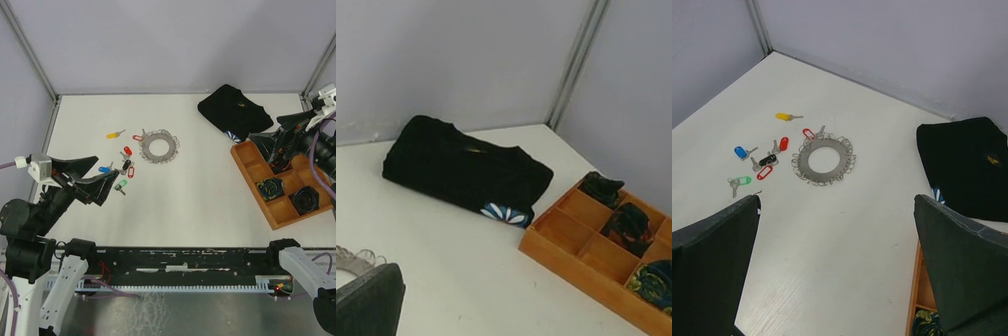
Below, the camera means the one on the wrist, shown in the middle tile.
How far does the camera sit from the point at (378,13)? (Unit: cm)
Around 76.2 cm

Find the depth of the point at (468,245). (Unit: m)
Around 0.718 m

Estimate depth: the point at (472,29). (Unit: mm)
Around 885 mm

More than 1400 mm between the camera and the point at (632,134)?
No

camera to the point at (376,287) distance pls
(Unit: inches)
Around 4.9 in

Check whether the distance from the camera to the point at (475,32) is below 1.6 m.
Yes

